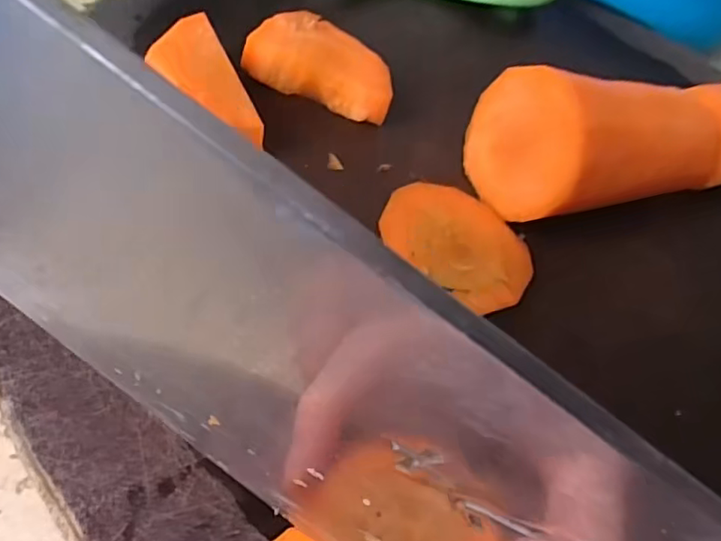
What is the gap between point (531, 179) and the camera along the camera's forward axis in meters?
0.20

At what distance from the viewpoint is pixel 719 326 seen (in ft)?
0.73

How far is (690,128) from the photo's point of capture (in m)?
0.22

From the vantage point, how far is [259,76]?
0.22m

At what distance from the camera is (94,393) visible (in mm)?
139

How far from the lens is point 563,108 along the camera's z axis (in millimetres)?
189

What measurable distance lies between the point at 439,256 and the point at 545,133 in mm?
49

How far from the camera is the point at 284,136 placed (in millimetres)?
206

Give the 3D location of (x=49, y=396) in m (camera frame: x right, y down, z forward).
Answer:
(-0.076, 0.031, 0.136)

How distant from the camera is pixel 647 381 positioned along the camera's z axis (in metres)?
0.20

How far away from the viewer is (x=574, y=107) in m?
0.19

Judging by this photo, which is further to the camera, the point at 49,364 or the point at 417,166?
the point at 417,166

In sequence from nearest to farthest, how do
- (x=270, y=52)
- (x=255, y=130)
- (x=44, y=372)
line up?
(x=44, y=372) < (x=255, y=130) < (x=270, y=52)

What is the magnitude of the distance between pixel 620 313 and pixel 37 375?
0.18 m

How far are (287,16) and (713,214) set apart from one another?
178mm

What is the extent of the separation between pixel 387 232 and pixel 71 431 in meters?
0.11

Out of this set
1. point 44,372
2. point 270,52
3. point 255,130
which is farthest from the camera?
point 270,52

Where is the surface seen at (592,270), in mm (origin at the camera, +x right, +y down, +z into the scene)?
(76, 0, 217)

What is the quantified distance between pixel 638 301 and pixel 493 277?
5.5cm

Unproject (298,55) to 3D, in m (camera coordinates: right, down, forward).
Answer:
(-0.023, -0.076, 0.211)

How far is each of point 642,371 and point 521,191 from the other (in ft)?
0.22

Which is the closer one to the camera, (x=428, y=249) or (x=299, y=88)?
(x=428, y=249)
